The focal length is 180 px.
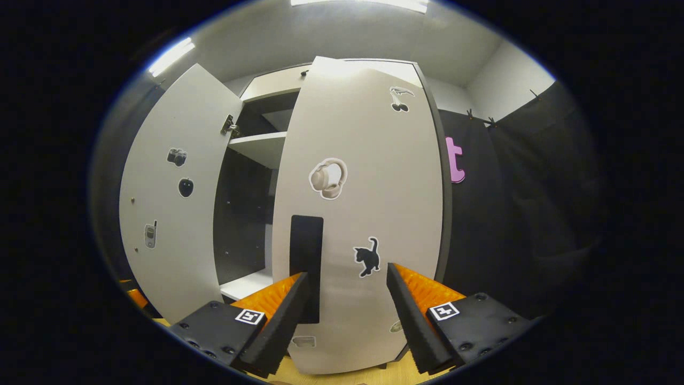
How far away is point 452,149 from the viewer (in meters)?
0.768

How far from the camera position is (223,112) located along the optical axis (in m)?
0.301

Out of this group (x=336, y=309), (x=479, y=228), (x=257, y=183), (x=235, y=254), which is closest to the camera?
(x=336, y=309)

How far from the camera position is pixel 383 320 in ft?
0.717

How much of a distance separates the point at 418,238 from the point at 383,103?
278 mm

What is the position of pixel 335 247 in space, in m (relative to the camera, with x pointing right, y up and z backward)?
(-0.011, -0.083, -0.237)

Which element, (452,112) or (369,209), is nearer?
(369,209)

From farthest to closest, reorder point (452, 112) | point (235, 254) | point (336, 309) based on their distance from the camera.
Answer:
point (452, 112), point (235, 254), point (336, 309)

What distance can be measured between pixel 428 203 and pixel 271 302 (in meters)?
0.251

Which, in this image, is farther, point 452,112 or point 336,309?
point 452,112

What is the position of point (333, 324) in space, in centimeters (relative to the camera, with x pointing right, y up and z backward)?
(-1.6, -25.2, -22.0)

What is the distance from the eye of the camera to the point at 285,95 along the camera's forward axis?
36.5 cm

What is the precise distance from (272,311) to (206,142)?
40.2cm

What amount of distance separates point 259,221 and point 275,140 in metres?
0.364

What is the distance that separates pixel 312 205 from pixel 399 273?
159 millimetres

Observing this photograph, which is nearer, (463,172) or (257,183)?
(257,183)

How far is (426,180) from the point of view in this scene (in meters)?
0.251

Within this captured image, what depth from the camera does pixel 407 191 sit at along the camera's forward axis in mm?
250

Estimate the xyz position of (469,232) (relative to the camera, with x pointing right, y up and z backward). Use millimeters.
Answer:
(638, -202, -670)

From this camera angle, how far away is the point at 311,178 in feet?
0.801

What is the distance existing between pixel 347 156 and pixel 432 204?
158 millimetres

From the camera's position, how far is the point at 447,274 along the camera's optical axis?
0.661 meters

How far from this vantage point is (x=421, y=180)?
0.824ft
